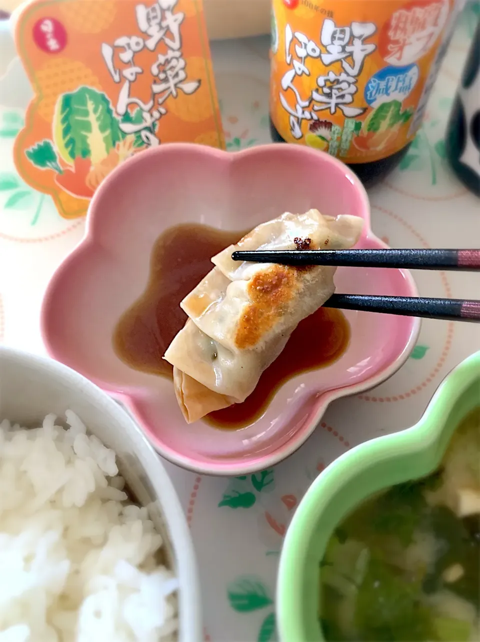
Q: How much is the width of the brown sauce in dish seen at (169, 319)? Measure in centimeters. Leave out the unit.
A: 6.6
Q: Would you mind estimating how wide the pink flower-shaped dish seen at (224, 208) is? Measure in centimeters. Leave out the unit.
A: 11.1
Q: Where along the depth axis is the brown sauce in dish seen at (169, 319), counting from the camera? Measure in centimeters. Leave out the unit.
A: 25.9
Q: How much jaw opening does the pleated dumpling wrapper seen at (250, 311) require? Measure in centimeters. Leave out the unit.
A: 4.0
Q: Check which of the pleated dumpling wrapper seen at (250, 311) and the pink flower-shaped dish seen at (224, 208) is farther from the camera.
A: pink flower-shaped dish
